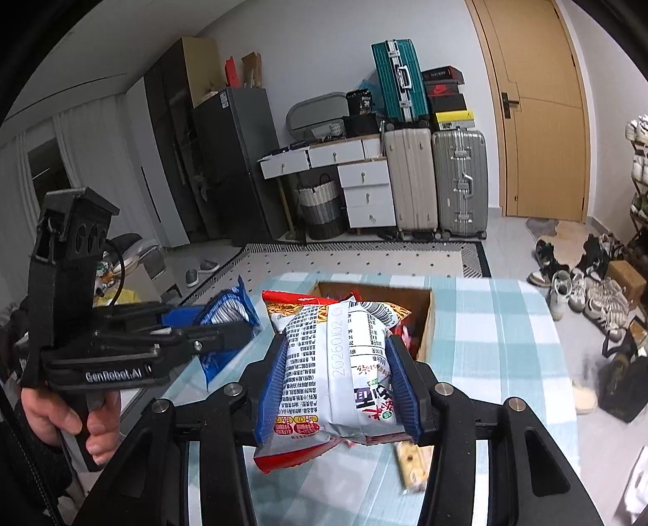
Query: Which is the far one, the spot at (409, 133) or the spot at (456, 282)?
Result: The spot at (409, 133).
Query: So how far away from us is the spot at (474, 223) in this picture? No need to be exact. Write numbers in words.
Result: One hundred seventy-three centimetres.
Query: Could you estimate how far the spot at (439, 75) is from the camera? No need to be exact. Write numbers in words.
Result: One hundred forty-five centimetres.
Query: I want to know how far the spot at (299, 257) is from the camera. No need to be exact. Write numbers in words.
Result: Two hundred seventeen centimetres.
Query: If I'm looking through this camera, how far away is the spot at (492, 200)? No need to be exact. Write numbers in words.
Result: One hundred ninety-five centimetres.
